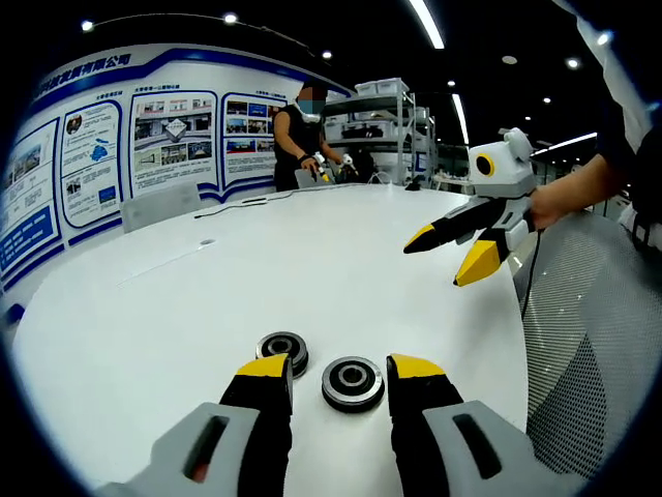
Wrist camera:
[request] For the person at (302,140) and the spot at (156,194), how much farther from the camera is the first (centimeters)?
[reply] 65.8
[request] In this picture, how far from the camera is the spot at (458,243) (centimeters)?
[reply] 24.8
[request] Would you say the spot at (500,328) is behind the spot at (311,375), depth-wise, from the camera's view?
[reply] Yes.
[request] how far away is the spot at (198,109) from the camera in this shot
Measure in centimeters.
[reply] 145.2
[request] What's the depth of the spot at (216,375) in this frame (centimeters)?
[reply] 14.4
